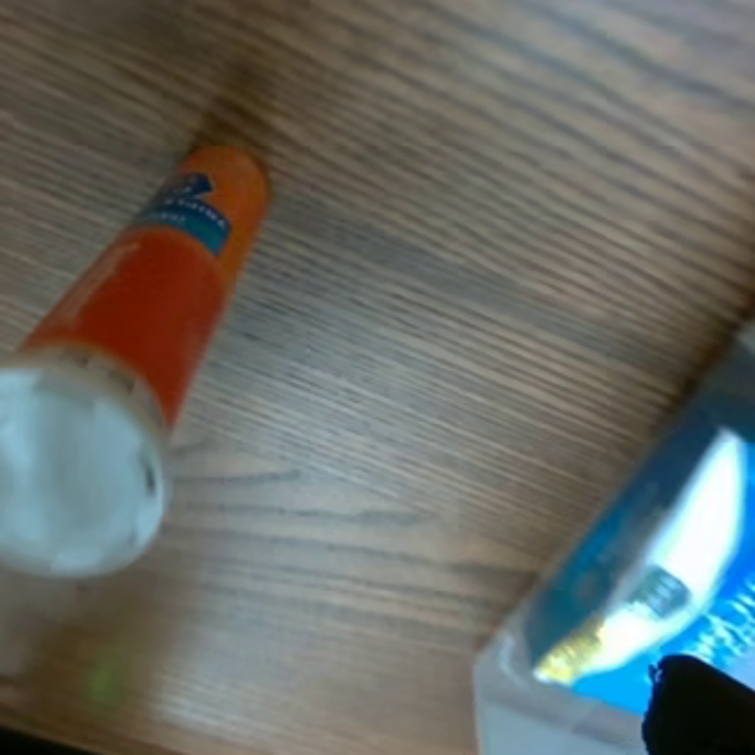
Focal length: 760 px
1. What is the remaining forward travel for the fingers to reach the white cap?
~1.7 centimeters
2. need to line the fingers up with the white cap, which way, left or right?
left
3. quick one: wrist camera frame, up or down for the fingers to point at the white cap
up
